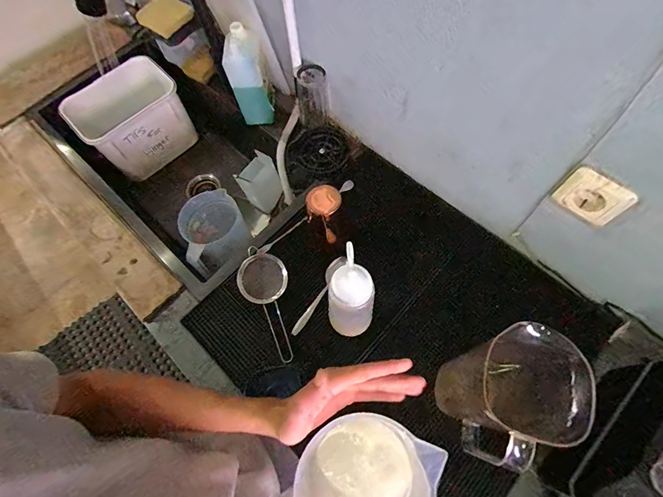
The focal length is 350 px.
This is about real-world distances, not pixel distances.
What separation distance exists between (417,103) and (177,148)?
76.6cm

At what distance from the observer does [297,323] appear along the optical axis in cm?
66.5

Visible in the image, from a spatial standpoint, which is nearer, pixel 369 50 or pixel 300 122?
pixel 369 50

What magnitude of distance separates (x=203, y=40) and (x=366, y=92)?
21.15 inches

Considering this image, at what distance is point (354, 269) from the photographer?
18.74 inches

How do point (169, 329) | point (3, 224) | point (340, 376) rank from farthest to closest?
1. point (3, 224)
2. point (169, 329)
3. point (340, 376)

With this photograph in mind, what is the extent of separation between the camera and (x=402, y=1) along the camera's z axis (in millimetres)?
527

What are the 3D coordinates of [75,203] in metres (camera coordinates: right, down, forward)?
(-0.581, -0.101, 0.796)

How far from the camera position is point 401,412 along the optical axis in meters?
0.561

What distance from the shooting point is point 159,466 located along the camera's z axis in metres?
0.381

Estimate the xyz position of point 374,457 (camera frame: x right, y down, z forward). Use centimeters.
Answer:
(5.8, 28.3, 47.5)

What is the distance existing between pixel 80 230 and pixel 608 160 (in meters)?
0.968

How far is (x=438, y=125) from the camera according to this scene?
659 millimetres

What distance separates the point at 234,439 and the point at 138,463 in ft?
0.532

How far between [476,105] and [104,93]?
1.001m

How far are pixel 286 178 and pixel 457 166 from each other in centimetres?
38.1

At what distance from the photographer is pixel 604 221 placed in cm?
49.6

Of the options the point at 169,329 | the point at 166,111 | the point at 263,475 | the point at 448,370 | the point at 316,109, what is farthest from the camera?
the point at 166,111

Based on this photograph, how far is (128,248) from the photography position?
75.4cm

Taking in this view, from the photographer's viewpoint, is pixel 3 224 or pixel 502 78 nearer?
pixel 502 78

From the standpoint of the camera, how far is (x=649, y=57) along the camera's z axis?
34.9cm

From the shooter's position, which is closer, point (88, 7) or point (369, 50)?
point (369, 50)

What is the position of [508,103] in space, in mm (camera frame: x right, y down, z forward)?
(272, -224, 539)
